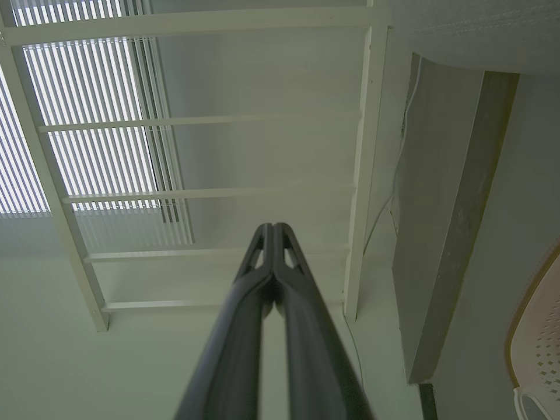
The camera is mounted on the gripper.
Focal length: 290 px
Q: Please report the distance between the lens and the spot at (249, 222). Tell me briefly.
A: About 42.3 inches from the camera.
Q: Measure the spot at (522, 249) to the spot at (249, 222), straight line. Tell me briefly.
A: Estimated: 30.6 inches.
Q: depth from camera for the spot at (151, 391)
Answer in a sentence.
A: It's roughly 34.4 inches from the lens.
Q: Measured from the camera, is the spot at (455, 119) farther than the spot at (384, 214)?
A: no
